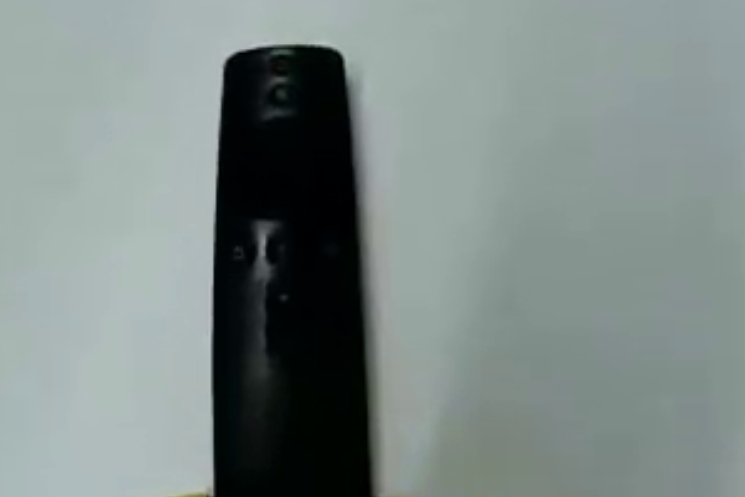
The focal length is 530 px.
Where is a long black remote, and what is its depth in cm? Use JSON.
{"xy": [294, 483], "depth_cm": 10.9}
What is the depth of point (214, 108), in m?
0.169
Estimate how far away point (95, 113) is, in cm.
17.1
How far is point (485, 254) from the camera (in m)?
0.149
